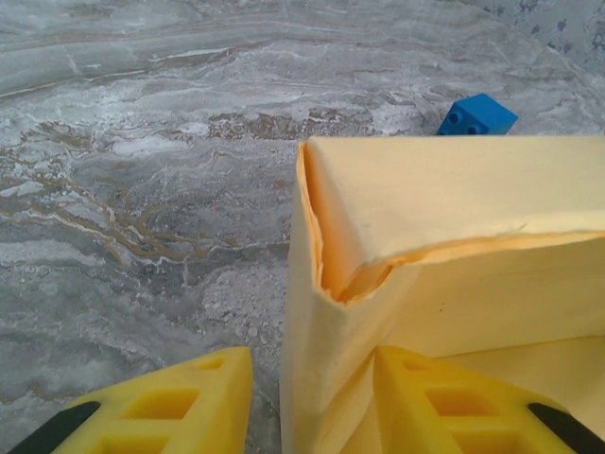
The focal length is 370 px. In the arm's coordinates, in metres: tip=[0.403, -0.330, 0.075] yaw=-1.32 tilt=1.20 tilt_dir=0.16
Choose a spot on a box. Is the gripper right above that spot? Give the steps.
Box: at (444, 203)
Going straight down, the gripper lands at: (312, 367)
Offset right in the image ≈ 0.011 m
Offset up in the image ≈ 0.007 m
Image right, in the arm's axes = (cos(yaw), sin(yaw)) = (cos(-1.32), sin(-1.32)) = (0.248, -0.969)
Image up, in the arm's axes = (-sin(yaw), cos(yaw)) = (0.969, 0.248)
Move = offset right * image right + offset up * image up = 0.011 * (0.248, -0.969) + 0.007 * (0.969, 0.248) = (0.010, -0.009) m
Target = tip + move = (0.403, -0.330) + (0.010, -0.009) = (0.413, -0.339) m
Distance to move = sqrt(0.010^2 + (-0.009)^2) = 0.013 m
Lined up (within 0.02 m)? 0.013 < 0.02, so yes
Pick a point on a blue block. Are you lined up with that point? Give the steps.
Blue block: at (477, 115)
Going straight down, the gripper lands at: (312, 367)
Offset right in the image ≈ 0.116 m
Offset up in the image ≈ 0.183 m
Image right, in the arm's axes = (cos(yaw), sin(yaw)) = (cos(-1.32), sin(-1.32)) = (0.248, -0.969)
Image up, in the arm's axes = (-sin(yaw), cos(yaw)) = (0.969, 0.248)
Move = offset right * image right + offset up * image up = 0.116 * (0.248, -0.969) + 0.183 * (0.969, 0.248) = (0.206, -0.067) m
Target = tip + move = (0.403, -0.330) + (0.206, -0.067) = (0.609, -0.397) m
Distance to move = sqrt(0.206^2 + (-0.067)^2) = 0.217 m
Lined up (within 0.02 m)? 0.217 >= 0.02, so no
